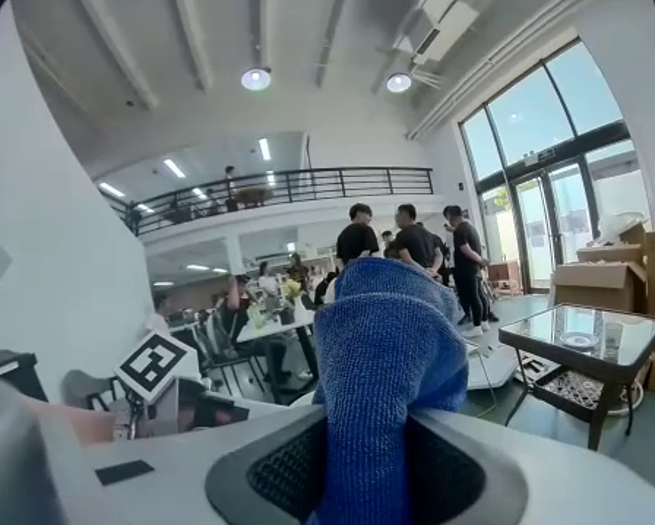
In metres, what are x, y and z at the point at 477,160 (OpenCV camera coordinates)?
(3.471, -2.623, 4.416)

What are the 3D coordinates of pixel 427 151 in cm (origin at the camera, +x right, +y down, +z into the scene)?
(275.9, -332.7, 574.7)

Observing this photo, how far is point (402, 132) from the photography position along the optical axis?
5751 mm

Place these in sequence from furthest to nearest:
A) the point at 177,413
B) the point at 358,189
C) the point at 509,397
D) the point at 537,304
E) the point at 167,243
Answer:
1. the point at 358,189
2. the point at 167,243
3. the point at 537,304
4. the point at 509,397
5. the point at 177,413

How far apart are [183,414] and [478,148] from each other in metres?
6.246

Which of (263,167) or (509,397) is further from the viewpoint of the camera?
(263,167)

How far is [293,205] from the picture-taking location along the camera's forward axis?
4880mm

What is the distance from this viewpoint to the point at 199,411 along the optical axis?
173 millimetres

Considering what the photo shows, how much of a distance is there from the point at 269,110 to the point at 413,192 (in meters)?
4.297

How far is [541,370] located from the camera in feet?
3.519

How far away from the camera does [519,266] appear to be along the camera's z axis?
3.517 m

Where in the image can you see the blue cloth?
[373,395]

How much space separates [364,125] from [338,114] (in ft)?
2.456

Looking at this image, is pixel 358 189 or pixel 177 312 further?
pixel 177 312

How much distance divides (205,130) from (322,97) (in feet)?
10.040

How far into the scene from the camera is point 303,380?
2.162 meters

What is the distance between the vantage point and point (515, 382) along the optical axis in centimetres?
112.7

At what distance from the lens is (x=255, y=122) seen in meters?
5.274
